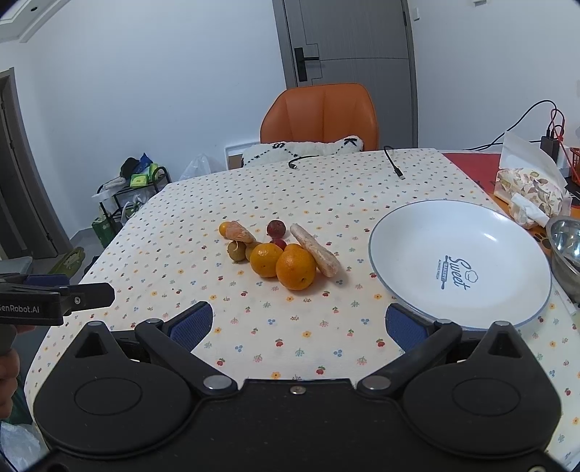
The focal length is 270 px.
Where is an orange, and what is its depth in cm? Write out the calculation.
Position in the image: (264, 256)
Edges: (260, 275), (269, 243)
Size in the image = √((269 - 260)² + (275 - 243)²) = 33 px
Actual size ≈ 3.7 cm
Distance = focal length · actual size / size in the image = 270 · 3.7 / 33 = 30.3 cm
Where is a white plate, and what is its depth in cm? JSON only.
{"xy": [458, 261], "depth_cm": 26.7}
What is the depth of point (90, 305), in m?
0.153
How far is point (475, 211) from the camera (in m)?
0.290
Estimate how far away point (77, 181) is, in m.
1.838
